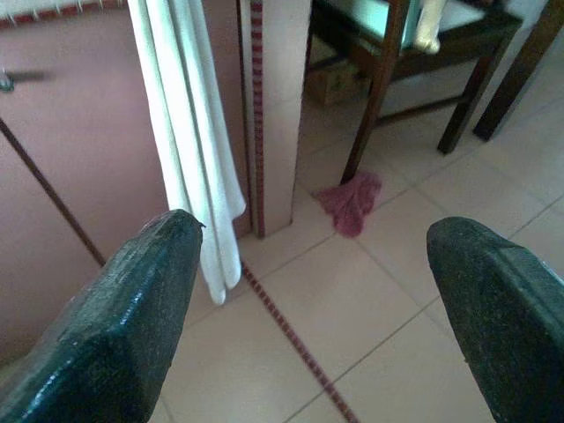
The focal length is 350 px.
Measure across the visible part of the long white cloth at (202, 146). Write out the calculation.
Actual size ≈ 10.8 cm
Endpoints: (159, 155), (228, 141)
Size in pixels = √((228 - 159)² + (155 - 141)²) = 70 px
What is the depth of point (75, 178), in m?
0.552
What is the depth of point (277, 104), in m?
0.687
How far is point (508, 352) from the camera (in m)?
0.066
